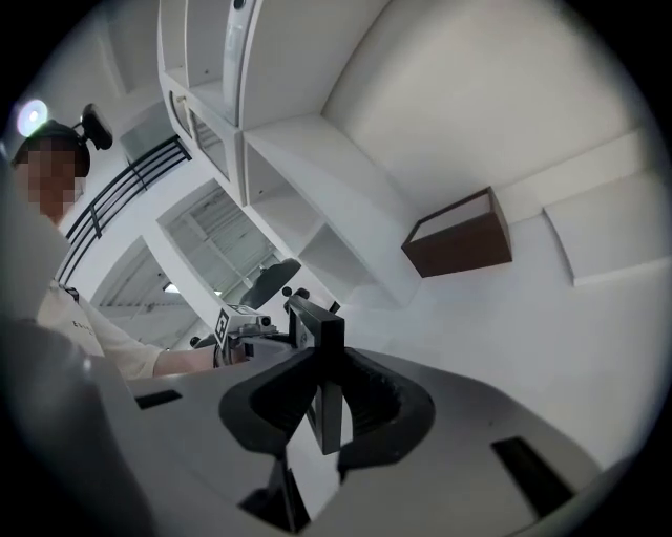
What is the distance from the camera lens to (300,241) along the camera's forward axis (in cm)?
52.0

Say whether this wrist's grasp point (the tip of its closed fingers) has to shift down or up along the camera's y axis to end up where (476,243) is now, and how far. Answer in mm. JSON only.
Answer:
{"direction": "up", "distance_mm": 100}

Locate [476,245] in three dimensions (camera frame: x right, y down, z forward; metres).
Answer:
(0.246, -0.043, 0.218)

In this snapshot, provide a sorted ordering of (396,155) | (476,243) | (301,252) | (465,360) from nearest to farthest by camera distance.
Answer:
(465,360) < (476,243) < (396,155) < (301,252)

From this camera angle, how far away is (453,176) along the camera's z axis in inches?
10.71

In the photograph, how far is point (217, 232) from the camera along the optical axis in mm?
2541

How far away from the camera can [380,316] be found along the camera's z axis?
370 mm

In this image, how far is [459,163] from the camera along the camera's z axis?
0.798 feet

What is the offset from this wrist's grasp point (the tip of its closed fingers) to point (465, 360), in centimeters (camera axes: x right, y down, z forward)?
(17.6, 6.2, 4.6)

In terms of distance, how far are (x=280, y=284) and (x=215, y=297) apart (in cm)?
101.8

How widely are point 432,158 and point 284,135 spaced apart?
0.32m

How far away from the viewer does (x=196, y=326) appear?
3.48 metres

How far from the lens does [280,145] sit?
257 millimetres

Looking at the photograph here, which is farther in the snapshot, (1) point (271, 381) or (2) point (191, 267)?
(2) point (191, 267)

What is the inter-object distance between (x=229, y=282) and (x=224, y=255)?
0.85 m

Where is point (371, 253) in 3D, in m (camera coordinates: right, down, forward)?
(0.072, -0.034, 0.300)

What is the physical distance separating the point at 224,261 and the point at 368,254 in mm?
4034

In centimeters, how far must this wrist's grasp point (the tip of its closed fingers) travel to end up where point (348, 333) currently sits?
33.0

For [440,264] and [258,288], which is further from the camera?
[258,288]

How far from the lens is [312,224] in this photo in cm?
54.8

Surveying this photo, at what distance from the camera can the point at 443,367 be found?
0.555ft

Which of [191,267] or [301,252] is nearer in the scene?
[301,252]

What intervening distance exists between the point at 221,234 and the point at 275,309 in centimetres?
287.3

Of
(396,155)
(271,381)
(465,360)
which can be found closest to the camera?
(271,381)

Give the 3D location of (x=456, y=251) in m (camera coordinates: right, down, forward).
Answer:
(0.229, -0.037, 0.253)

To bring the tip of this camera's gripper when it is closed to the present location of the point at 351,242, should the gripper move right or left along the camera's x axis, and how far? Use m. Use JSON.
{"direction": "right", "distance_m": 0.039}

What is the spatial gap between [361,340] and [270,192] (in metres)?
0.54
